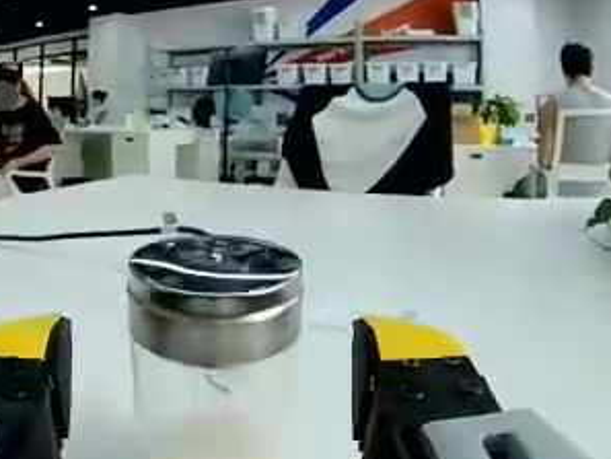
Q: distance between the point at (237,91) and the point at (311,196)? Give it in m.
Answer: 3.075 meters
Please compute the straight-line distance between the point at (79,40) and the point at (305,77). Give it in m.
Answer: 2.931 meters
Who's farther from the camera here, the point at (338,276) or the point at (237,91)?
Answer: The point at (237,91)
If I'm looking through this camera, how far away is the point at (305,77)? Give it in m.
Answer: 4.893 meters
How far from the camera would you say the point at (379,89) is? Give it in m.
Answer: 1.044 meters
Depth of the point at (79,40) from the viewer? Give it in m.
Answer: 4.561 meters
